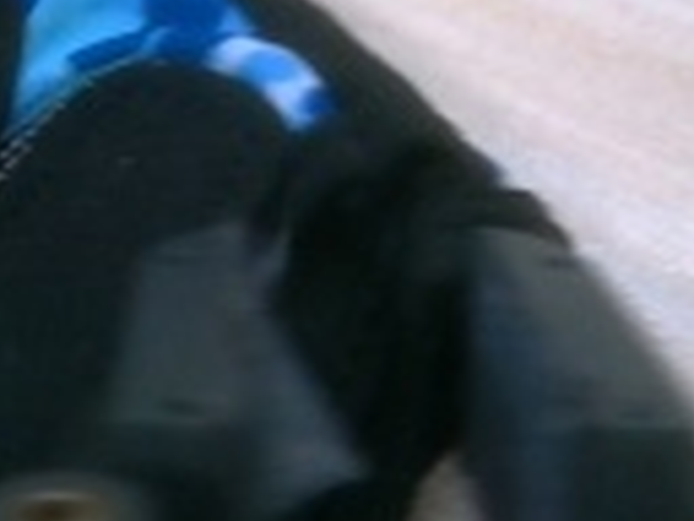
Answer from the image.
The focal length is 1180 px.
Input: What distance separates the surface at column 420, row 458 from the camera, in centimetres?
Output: 9.1 centimetres
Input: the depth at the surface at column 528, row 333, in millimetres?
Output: 80 millimetres
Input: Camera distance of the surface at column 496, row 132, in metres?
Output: 0.128 metres
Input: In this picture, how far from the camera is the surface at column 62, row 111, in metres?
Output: 0.099 metres
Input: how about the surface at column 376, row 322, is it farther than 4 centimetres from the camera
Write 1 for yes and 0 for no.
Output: 1
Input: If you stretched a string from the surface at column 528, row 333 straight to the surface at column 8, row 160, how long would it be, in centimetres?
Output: 4.6 centimetres
